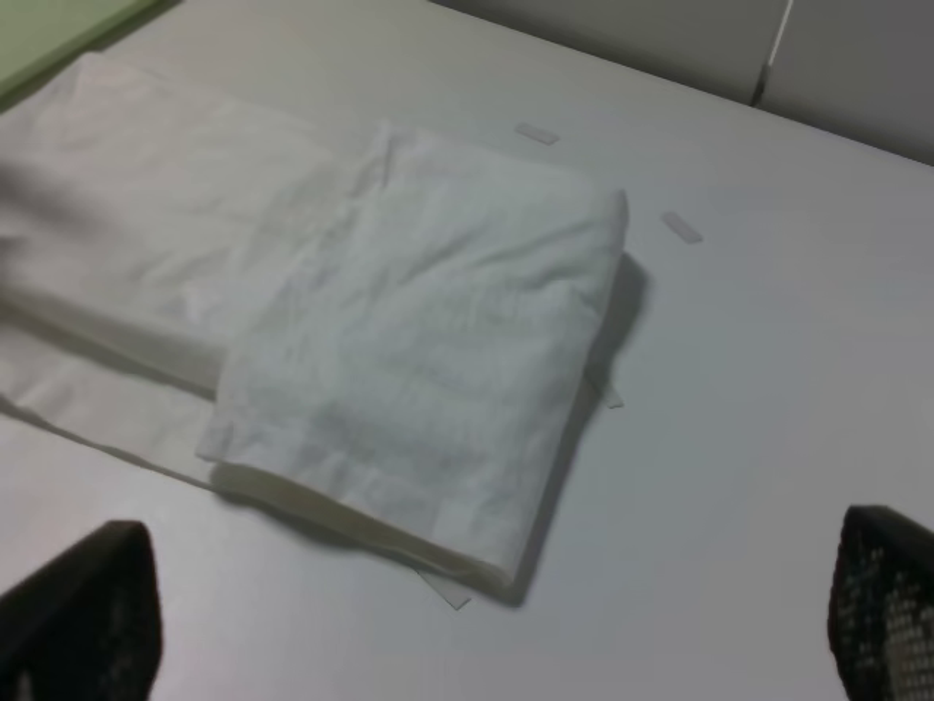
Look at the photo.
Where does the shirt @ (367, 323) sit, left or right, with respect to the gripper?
Left.
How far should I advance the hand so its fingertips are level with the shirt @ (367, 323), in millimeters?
Roughly 270 mm.
